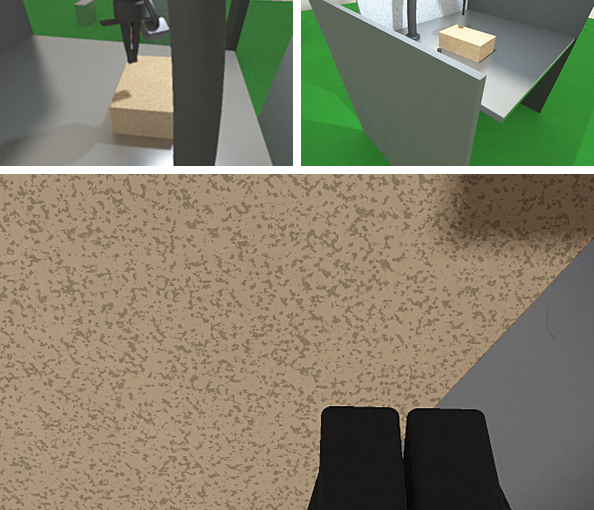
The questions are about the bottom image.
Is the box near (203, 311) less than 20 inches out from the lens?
Yes.
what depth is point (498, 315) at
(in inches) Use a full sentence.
Point (498, 315) lies at roughly 8.0 inches from the camera.
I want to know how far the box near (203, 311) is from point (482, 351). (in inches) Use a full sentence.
Between the box near (203, 311) and point (482, 351), the distance is 2.7 inches.
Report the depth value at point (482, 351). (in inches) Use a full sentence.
The z-distance from the camera to point (482, 351) is 8.2 inches.
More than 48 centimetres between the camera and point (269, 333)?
No.
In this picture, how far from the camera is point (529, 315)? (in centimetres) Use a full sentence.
Point (529, 315) appears at a camera distance of 30.6 centimetres.
